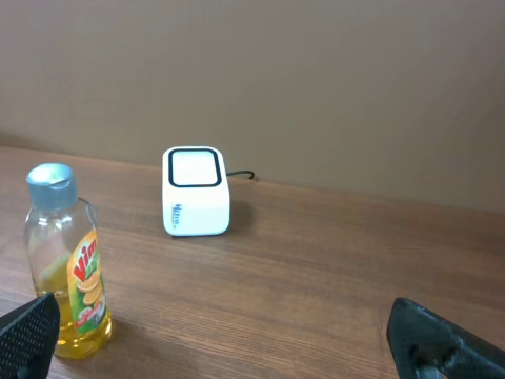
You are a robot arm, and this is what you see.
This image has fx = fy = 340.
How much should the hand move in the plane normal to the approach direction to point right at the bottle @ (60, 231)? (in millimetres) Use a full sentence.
Aligning the claw with the bottle @ (60, 231) in gripper coordinates takes 118 mm to the left and 58 mm down.

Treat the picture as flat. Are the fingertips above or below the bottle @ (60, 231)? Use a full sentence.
In the picture, the fingertips are below the bottle @ (60, 231).

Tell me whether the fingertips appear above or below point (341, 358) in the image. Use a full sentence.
In the image, the fingertips are above point (341, 358).

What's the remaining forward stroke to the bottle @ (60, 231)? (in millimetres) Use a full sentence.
The approach-axis offset between the TCP and the bottle @ (60, 231) is 136 mm.

